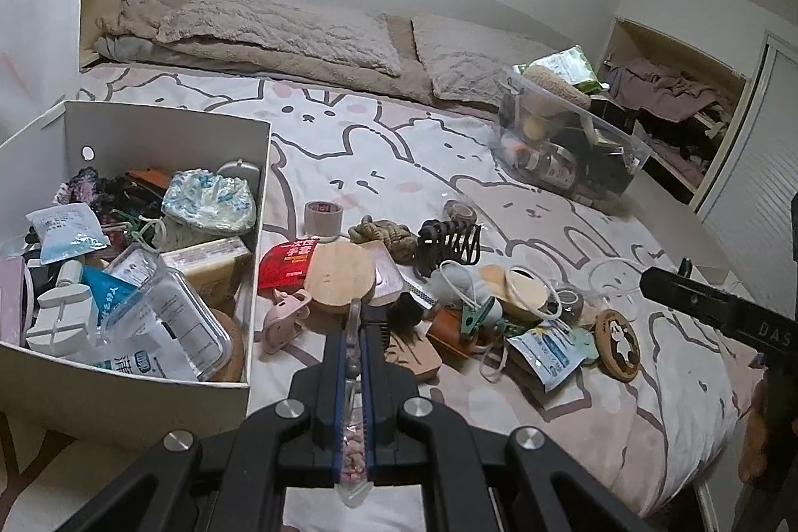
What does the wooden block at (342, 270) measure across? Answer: 6.1 centimetres
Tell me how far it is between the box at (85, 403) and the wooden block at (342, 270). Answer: 23.3 centimetres
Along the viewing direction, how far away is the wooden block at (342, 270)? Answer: 31.9 centimetres
